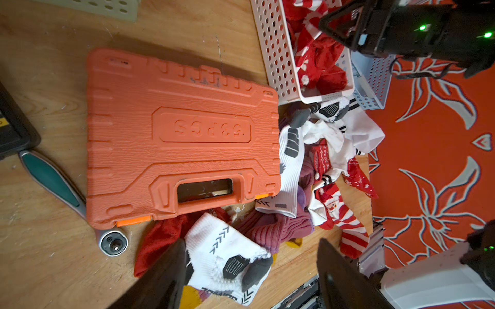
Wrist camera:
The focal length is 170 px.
### left or right: which way should the striped Santa sock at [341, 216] move to be centred horizontally in the shot?
Left.

### Judging by the image, which way, down or up, should the striped Santa sock go to reach the orange case at [181, 123]?
Up.

### In this image, would the striped Santa sock be right or left of the white fabric at [215, 242]?
Right.

### right or left: where does the orange case at [181, 123] have to go to get to the striped Santa sock?
Right.

### which way does the orange case at [181, 123] move in the image to get to the white fabric at [215, 242], up or down?
Down.

